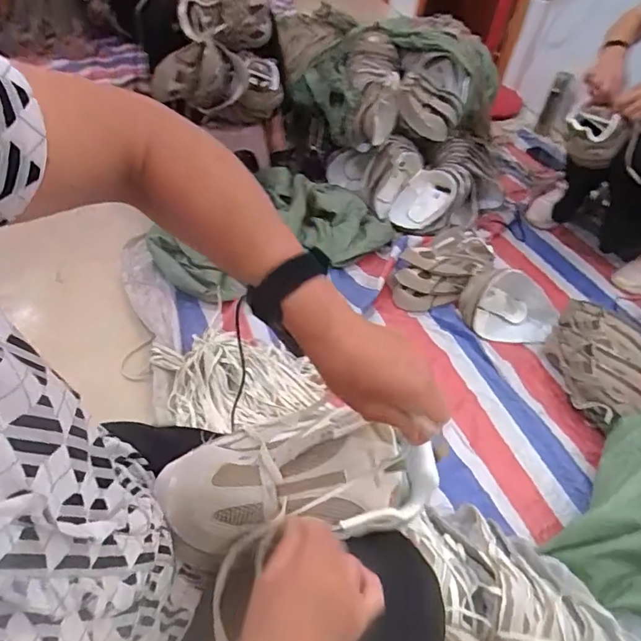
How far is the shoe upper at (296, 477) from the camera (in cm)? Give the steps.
Opposite edges: (162, 511), (430, 450)
Physical size ≈ 26.0 cm
Size in pixels = √((430 - 162)² + (511 - 450)²) = 275 px
Focal length ≈ 480 px
Distance from the camera = focal length × physical size / size in pixels = 480 × 26.0 / 275 = 45.4 cm
